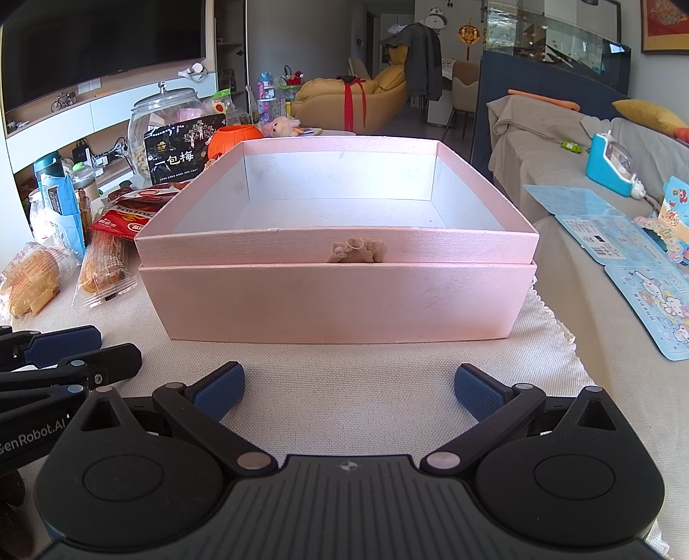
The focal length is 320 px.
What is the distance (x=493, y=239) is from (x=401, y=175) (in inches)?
8.12

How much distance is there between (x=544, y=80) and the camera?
1.253m

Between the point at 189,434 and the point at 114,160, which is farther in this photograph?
the point at 114,160

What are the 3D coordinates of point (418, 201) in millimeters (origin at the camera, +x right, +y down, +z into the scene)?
(70, -89, 311)

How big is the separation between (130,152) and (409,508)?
1063 mm

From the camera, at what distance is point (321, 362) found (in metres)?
0.152

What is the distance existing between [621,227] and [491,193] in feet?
1.913

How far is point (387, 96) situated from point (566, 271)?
1.643 metres

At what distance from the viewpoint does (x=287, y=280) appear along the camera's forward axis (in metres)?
0.126

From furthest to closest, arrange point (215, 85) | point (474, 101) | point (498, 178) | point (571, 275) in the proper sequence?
point (474, 101) > point (215, 85) > point (498, 178) > point (571, 275)

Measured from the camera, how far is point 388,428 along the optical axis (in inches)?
5.04

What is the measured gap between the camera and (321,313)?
0.138m

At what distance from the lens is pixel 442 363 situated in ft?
0.503

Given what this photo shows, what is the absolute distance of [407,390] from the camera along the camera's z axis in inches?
5.62

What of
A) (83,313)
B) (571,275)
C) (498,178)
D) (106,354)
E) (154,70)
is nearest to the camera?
(106,354)

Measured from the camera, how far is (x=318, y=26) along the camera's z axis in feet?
10.655

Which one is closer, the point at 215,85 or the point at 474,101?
the point at 215,85

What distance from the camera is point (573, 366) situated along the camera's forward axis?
141 mm

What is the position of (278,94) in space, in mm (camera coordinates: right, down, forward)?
(-785, -2199, 3074)

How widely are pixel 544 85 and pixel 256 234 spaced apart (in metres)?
1.958

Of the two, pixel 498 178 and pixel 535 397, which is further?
pixel 498 178

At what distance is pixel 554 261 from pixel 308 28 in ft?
14.063

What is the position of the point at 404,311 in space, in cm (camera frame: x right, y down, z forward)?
(2.4, 0.9, 13.8)
